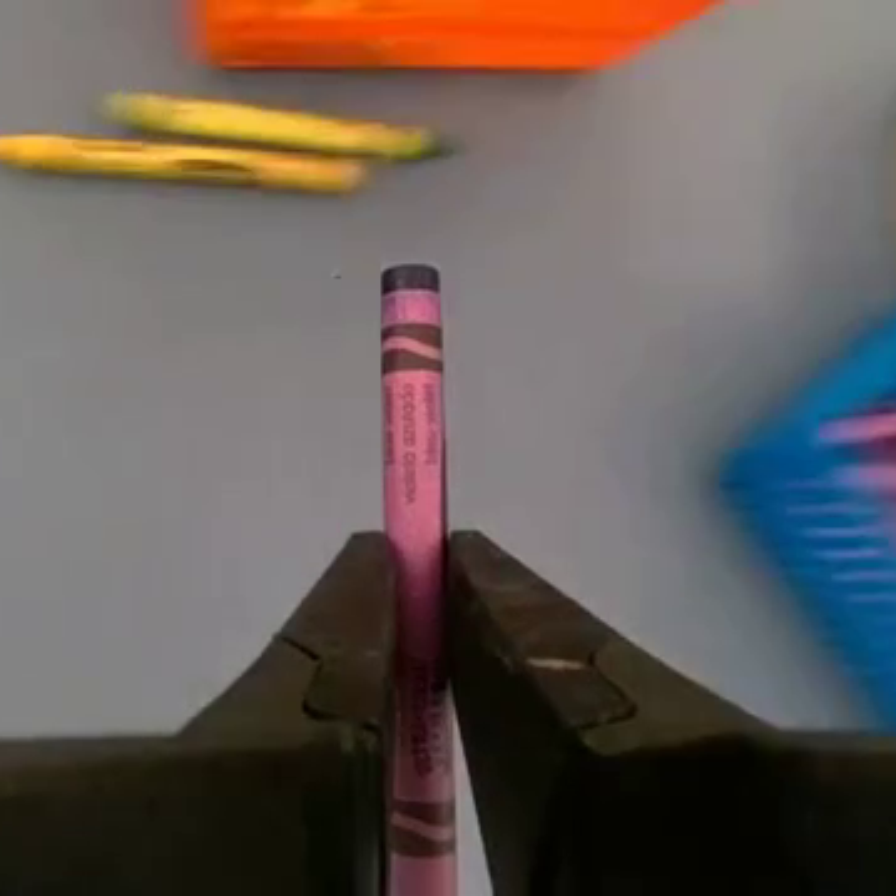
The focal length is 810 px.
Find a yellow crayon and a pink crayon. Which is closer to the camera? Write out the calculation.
Yellow crayon: pixel (210, 120), depth: about 20.5 cm
Pink crayon: pixel (421, 835), depth: about 9.7 cm
Depths: 9.7 < 20.5
Answer: pink crayon
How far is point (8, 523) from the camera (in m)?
0.186
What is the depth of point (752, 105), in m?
0.261
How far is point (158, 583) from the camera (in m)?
0.193
